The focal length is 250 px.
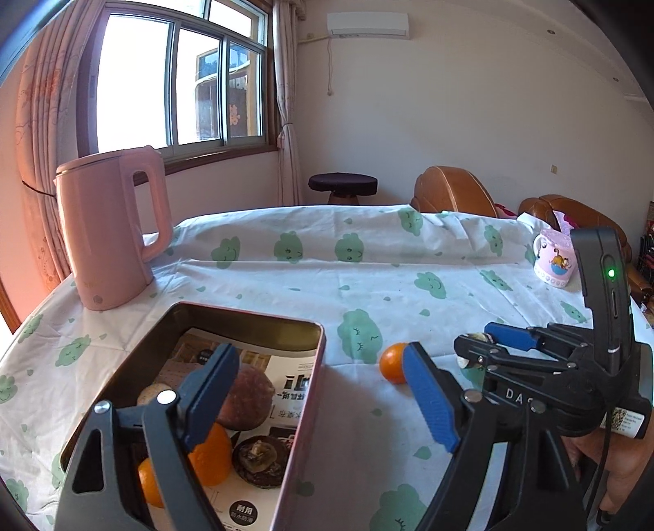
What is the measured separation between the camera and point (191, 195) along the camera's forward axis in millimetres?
1244

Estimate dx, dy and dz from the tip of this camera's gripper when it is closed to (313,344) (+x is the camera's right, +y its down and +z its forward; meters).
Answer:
(-0.005, 0.020, 0.079)

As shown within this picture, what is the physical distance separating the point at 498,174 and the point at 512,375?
8.824ft

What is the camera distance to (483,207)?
107.4cm

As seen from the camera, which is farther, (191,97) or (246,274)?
(191,97)

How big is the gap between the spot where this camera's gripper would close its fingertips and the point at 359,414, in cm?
8.4

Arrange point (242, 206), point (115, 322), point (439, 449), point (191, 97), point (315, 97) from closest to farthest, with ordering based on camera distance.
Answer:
point (439, 449) < point (115, 322) < point (191, 97) < point (242, 206) < point (315, 97)

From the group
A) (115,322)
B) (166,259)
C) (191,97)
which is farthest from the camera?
(191,97)

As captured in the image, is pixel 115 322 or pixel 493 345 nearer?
pixel 493 345

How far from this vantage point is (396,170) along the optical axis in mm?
2205

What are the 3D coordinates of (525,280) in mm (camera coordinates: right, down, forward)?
(364, 1, 331)

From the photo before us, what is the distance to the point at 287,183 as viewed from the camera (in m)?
2.215

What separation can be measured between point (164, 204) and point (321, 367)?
0.296 m

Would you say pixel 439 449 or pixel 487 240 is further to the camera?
pixel 487 240

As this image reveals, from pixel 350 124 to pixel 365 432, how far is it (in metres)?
2.529

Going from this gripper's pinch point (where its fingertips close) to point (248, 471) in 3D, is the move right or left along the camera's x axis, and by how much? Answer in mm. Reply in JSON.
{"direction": "left", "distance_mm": 42}

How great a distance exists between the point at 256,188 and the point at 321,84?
1.296 m

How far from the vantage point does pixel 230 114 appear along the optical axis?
4.967ft

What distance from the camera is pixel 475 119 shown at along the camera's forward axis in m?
1.684

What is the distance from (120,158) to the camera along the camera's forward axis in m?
0.217

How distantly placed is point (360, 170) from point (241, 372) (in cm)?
247.0

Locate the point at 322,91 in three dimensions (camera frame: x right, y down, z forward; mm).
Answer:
(23, -1854, 1956)

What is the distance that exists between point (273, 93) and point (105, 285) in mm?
2286

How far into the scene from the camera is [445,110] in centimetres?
174.3

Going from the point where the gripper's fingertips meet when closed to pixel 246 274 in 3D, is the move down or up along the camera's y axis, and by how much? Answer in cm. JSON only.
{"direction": "up", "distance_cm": 4.2}

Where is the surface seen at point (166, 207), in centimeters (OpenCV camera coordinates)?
(-21.5, -10.1, 29.1)

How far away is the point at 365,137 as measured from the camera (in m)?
2.116
